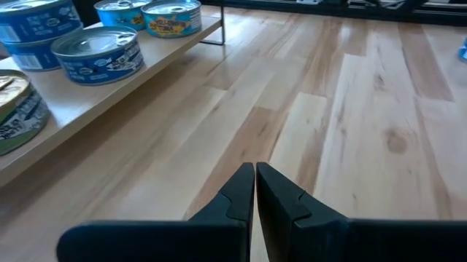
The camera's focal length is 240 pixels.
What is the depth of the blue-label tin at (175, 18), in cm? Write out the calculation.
Physical size ~ 7.9 cm
Endpoints: (144, 18), (201, 18)
Size in the image = 201 - 144 = 57 px
Distance = focal length * physical size / size in the image = 240 * 7.9 / 57 = 33.3 cm
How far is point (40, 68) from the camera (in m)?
0.268
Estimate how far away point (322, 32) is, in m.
0.466
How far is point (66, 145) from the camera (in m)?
0.243
